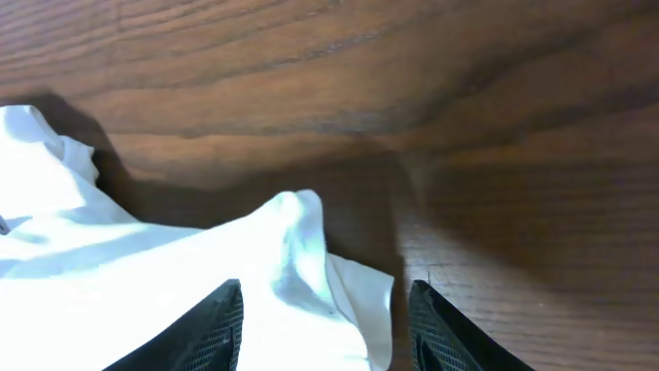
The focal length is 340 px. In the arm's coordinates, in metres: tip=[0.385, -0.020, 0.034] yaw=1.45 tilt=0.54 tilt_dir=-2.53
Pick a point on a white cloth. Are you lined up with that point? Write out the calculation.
White cloth: at (106, 274)
Spot straight below the gripper: (365, 268)
Gap right in the image ≈ -0.124 m
Gap up in the image ≈ -0.012 m
Image right, in the arm's axes = (cos(yaw), sin(yaw)) = (cos(1.45), sin(1.45)) = (0.121, 0.993)
Image up, in the arm's axes = (-sin(yaw), cos(yaw)) = (-0.993, 0.121)
Move = gap right × image right + gap up × image up = -0.124 × (0.121, 0.993) + (-0.012) × (-0.993, 0.121) = (-0.003, -0.125) m
New position = tip + move = (0.385, -0.020) + (-0.003, -0.125) = (0.382, -0.145) m
Length of the move = √((-0.003)² + (-0.125)²) = 0.125 m
Lined up (within 0.02 m)? 0.125 ≥ 0.02, so no
